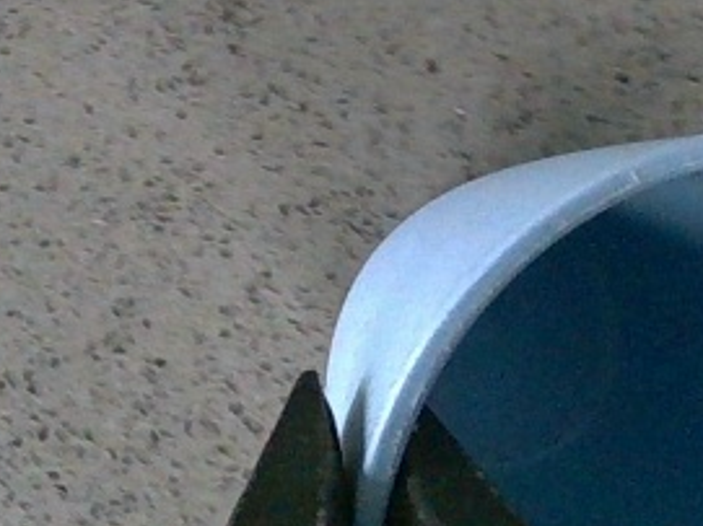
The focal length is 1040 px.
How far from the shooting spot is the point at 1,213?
210 millimetres

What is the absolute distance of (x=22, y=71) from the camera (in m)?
0.206

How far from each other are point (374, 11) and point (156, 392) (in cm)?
8.9

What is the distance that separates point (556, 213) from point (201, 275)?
139 mm

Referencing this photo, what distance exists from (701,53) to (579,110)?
2.5 cm

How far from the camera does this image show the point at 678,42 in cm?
20.0

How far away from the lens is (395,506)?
0.275 feet

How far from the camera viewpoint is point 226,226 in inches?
8.18

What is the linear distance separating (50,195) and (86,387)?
0.041 metres

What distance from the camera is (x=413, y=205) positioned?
20.5cm

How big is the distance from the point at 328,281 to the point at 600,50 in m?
0.069

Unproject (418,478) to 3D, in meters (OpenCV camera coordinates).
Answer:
(0.005, 0.017, 0.084)

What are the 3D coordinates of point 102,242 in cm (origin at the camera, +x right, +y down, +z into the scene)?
(-5.1, -0.4, 20.9)

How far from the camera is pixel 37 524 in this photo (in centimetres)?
21.7

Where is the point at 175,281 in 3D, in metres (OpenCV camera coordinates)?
(-0.036, 0.004, 0.210)

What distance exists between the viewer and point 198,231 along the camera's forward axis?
8.19 inches

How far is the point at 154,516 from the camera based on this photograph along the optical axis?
0.707ft
